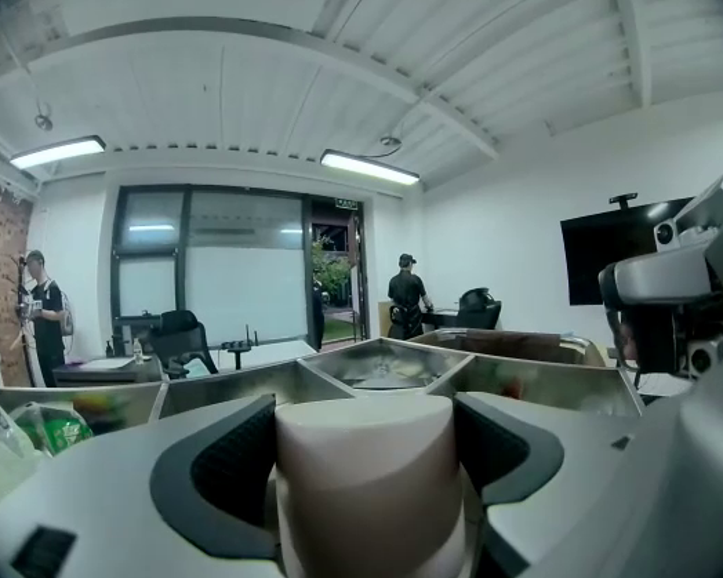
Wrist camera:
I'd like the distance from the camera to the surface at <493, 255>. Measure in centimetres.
The camera is 242.4 cm from the surface at <493, 255>.
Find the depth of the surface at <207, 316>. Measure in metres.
Somewhere near 2.147 m.
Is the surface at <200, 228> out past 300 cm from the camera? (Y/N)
N.
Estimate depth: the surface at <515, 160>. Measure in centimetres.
I'd say 200.9 cm.
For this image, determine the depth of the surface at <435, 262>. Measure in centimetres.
Close to 324.4 cm.
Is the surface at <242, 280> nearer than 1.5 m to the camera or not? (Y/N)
N.
